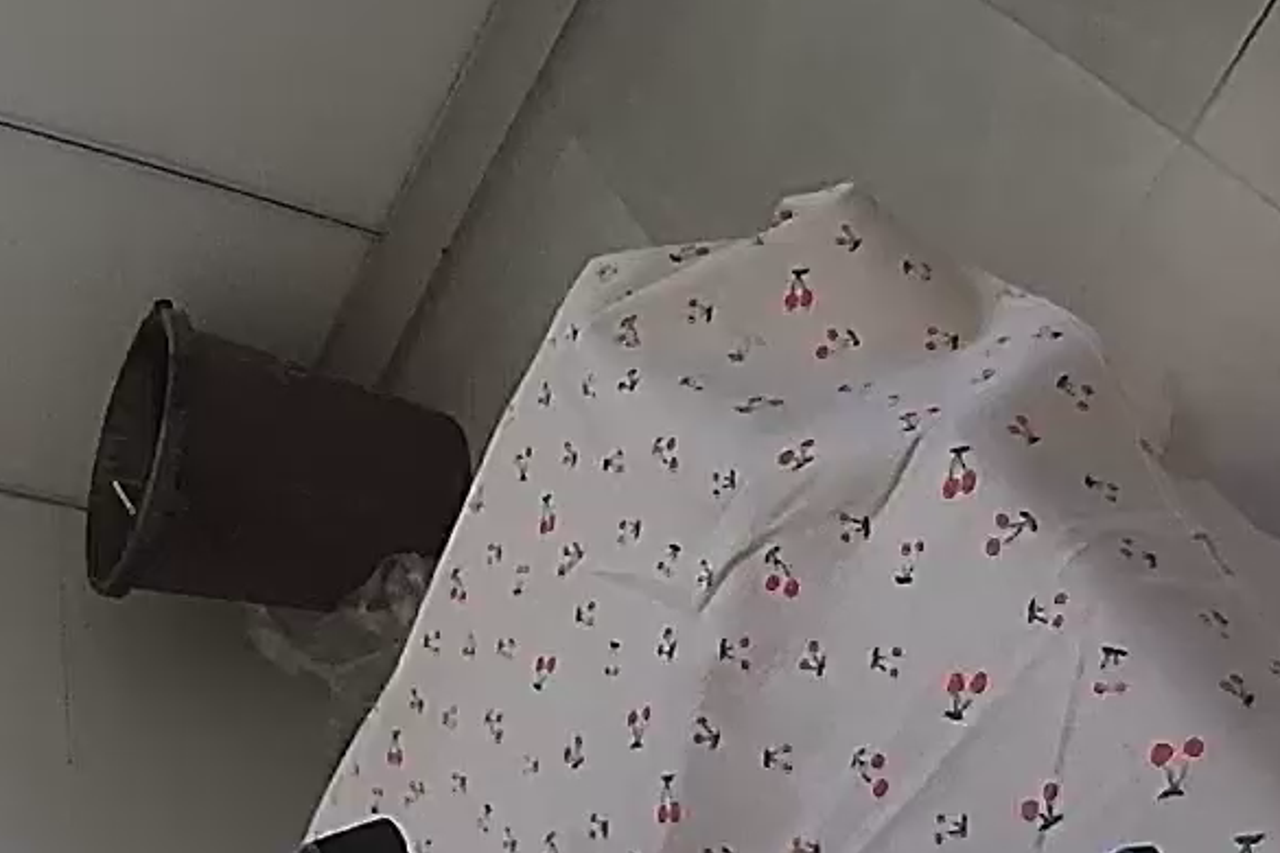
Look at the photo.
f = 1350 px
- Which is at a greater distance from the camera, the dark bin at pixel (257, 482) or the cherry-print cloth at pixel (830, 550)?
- The dark bin
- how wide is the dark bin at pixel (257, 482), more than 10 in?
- No
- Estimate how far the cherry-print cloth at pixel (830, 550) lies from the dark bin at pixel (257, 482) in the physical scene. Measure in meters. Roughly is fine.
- Approximately 0.75 m
